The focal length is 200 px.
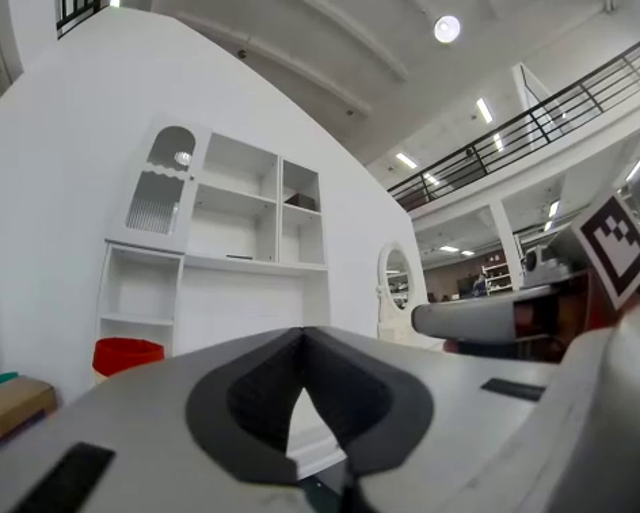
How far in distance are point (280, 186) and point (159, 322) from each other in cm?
81.6

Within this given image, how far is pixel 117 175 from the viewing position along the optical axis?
636mm

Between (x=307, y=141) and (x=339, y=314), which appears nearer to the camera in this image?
(x=339, y=314)

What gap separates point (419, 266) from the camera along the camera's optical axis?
2.39 m

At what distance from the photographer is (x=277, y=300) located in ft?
3.61

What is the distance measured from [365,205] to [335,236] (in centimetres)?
62.7

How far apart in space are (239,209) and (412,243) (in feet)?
6.96

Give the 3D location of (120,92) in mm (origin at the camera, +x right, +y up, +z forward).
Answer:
(-1179, 975, 635)

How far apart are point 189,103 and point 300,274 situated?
1.33 meters

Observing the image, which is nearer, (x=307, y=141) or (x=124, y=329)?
(x=124, y=329)

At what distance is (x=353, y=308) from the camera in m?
1.46

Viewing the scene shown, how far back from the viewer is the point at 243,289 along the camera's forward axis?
99.4 centimetres

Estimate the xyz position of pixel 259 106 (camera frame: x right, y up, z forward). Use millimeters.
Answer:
(-465, 1235, 1366)

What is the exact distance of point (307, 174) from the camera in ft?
3.83

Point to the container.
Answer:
(126, 356)

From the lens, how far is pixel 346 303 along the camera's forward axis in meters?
1.43

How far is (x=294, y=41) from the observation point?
6.718 ft

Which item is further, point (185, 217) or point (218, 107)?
point (218, 107)
